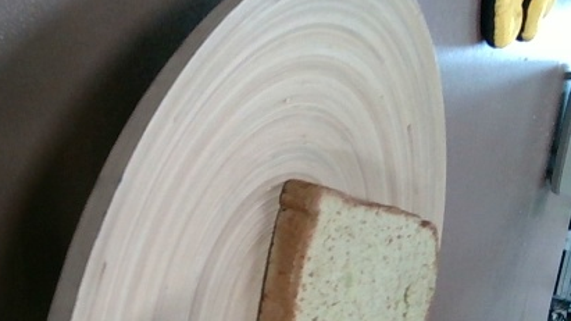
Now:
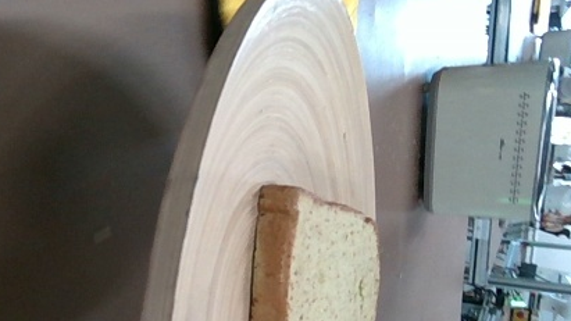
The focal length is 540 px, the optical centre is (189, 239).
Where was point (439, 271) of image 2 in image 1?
[544, 259]
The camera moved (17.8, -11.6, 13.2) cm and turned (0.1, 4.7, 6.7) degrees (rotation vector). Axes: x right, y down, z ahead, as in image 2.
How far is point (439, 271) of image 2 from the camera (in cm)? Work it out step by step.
Same point in image 1: (544, 259)
Lens distortion: small
Corrected for the turn = (544, 259) rotated by (-0.1, -4.7, -6.7) degrees = (484, 222)
Parallax in y = 222 - 271 = -49 px
Pixels from centre = 222 - 239 = -17 px
Depth = (focal length * move down - pixels from centre * move ahead) / parallax = (540 * (-11.6) - (-17) * 13.2) / (-49) = (-6264 - (-224.4)) / (-49) = -6039.6 / (-49) = 123.3 cm
